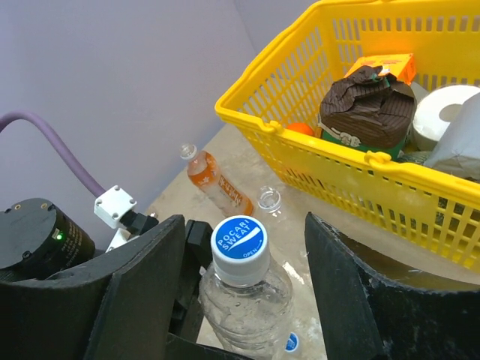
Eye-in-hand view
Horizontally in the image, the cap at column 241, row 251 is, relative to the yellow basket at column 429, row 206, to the left.
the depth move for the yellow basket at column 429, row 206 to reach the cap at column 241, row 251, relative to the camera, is closer
